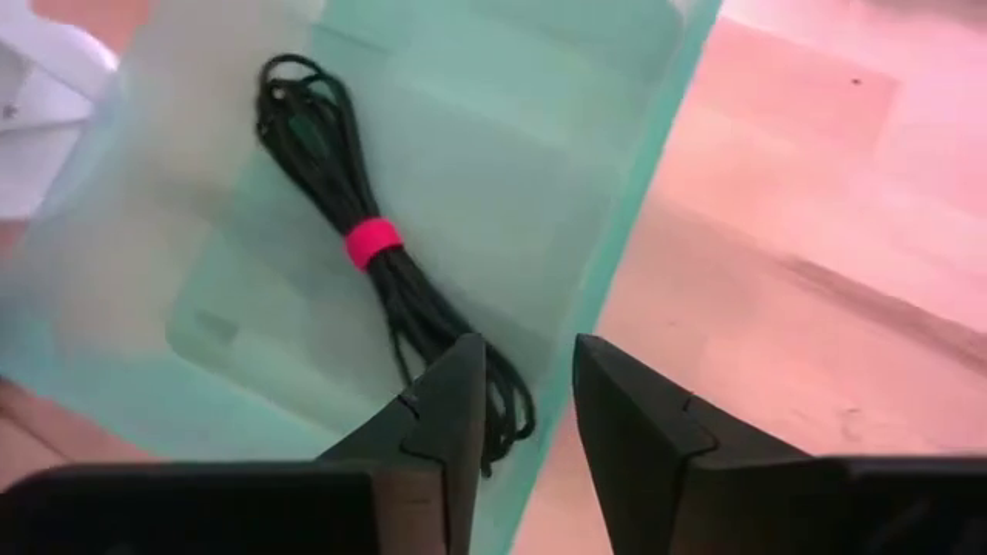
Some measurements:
Only counting the approach direction, the pale green bin at (511,170) is forward of the fingertip plane by 12 centimeters.
Centering the claw on the pale green bin at (511,170) means moving it 0 centimeters to the left and 2 centimeters up.
